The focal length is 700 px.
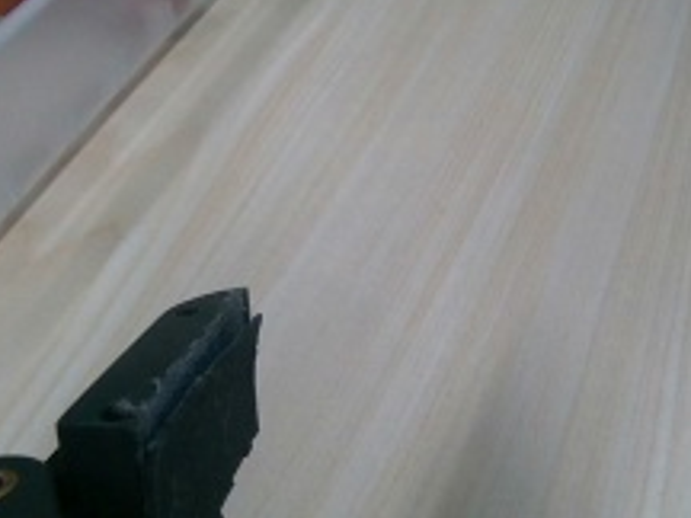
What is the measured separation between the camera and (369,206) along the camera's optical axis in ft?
0.66

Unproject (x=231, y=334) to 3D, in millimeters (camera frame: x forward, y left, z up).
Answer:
(93, 14, -10)

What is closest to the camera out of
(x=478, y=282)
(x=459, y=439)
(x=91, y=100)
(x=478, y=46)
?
(x=459, y=439)

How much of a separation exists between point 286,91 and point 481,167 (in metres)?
0.07

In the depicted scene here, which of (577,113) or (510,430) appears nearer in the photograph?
(510,430)

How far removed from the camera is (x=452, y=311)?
7.09 inches

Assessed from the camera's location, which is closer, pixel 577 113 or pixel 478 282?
pixel 478 282

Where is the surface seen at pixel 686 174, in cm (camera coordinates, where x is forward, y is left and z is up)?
(20.6, -10.6, 2.7)

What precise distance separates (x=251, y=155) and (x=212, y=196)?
0.061 ft

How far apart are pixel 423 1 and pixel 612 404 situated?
163 millimetres

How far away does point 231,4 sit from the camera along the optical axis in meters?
0.26

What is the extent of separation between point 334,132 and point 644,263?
101mm

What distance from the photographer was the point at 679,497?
0.491ft

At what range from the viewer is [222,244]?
0.19 meters

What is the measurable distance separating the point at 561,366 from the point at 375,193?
73mm

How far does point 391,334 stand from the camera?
177 mm

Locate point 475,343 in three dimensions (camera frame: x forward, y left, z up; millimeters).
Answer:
(174, -33, -22)

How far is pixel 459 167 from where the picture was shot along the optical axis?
0.685ft

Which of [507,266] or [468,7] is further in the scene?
[468,7]

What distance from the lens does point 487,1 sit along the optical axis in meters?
0.26

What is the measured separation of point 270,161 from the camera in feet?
0.69

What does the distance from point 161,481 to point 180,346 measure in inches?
0.69

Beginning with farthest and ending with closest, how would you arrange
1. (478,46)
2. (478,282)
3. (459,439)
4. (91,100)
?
(478,46) > (91,100) > (478,282) > (459,439)
